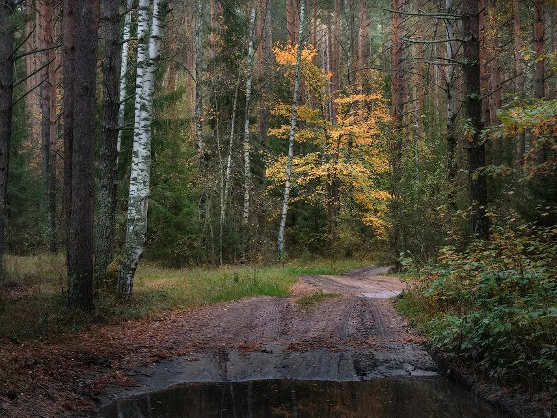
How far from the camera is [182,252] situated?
21.8 m

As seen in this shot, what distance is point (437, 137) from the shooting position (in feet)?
78.9

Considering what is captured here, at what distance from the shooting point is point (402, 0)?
2513 cm

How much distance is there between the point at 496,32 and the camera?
1943cm

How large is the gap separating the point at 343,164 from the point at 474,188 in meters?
16.4

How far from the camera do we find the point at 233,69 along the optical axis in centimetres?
2531

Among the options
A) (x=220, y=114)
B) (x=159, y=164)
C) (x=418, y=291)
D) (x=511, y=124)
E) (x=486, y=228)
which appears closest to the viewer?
(x=511, y=124)

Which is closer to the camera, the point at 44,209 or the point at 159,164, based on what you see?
the point at 159,164

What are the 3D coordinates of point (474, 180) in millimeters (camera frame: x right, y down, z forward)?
(3430, -506, 9598)

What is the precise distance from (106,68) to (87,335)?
6993 millimetres

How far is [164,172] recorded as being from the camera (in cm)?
2139

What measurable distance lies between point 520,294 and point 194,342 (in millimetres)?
5350

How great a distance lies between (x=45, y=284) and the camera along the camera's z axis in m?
15.1

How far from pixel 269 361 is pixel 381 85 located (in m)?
25.0

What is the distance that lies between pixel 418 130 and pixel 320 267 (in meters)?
12.9

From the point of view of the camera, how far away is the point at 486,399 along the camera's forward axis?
6322mm

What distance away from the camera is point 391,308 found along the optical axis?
1244 cm

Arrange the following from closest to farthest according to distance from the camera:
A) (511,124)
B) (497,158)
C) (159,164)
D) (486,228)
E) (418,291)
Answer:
1. (511,124)
2. (486,228)
3. (418,291)
4. (497,158)
5. (159,164)

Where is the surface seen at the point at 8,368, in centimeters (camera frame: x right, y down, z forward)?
(-317, 187, 669)

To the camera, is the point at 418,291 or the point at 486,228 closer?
the point at 486,228

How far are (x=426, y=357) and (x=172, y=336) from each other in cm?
449

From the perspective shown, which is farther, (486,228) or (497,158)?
(497,158)

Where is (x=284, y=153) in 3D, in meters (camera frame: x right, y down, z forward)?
(0.35, -3.03, 30.67)
